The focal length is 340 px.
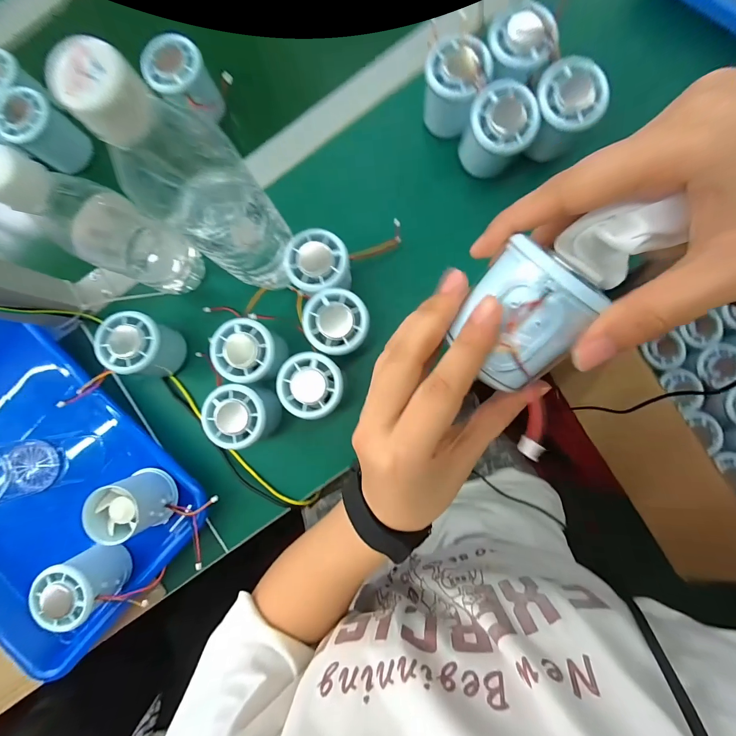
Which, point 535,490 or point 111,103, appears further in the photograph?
point 535,490

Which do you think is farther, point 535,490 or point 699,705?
point 535,490

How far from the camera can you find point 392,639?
22.5 centimetres

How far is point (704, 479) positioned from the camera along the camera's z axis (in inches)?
15.89

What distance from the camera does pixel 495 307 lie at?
0.143 m

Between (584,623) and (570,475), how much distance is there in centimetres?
41.7

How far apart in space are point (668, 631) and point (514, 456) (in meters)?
0.318

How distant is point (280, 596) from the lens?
27.5cm

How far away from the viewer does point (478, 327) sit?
0.478 ft

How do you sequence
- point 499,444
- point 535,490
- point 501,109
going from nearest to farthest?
point 501,109 < point 535,490 < point 499,444

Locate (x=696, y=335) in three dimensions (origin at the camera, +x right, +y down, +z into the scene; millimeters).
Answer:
(438, -43, 451)

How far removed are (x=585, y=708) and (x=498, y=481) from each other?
31.0 cm

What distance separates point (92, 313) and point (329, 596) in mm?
368

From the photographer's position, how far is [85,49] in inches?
5.34

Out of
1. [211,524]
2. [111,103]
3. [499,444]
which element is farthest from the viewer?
[499,444]

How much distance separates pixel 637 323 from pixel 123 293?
0.453 meters

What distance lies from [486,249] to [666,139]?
68 millimetres

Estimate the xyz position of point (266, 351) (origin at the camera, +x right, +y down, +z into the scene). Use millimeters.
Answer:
(-90, -15, 300)

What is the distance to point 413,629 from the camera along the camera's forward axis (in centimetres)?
23.7

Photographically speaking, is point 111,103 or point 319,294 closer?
point 111,103

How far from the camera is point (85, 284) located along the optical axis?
36.9cm

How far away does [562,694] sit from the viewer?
173 mm

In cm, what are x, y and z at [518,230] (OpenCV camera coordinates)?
(6.7, -6.1, 15.0)
